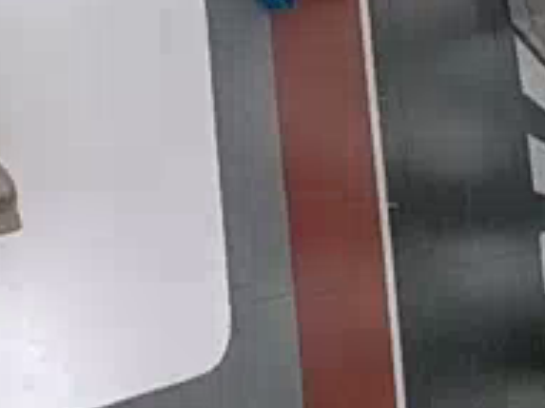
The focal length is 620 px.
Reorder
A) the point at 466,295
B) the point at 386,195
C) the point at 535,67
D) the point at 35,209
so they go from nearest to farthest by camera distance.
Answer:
the point at 35,209 → the point at 386,195 → the point at 466,295 → the point at 535,67

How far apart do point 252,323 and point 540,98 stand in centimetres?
586.4

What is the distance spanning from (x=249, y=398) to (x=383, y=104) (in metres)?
1.741

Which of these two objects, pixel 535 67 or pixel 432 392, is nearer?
pixel 432 392

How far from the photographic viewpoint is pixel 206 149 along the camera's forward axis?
0.490 meters

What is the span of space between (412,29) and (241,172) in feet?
6.693

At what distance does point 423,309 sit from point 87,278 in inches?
121.33

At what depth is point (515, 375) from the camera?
15.464 ft

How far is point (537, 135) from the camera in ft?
21.502

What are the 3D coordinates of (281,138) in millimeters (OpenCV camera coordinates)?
(22, -233, 2241)

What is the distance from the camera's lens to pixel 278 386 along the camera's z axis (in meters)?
2.053

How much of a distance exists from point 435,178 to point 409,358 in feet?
3.605

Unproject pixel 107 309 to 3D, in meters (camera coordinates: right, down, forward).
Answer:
(-0.106, 0.067, 0.383)

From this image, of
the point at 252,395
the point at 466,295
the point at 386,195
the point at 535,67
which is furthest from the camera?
the point at 535,67

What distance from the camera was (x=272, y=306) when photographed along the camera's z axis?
6.787 ft

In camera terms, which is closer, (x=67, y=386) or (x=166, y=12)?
(x=67, y=386)

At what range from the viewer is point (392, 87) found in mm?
3260

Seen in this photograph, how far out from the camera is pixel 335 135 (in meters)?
2.631

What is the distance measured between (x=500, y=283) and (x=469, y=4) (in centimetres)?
204.2

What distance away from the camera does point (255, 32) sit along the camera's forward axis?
216.5 centimetres

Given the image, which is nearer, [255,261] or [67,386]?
[67,386]

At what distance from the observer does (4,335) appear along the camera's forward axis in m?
0.318

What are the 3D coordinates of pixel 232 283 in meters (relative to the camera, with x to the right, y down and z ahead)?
(-0.127, 0.244, 1.890)
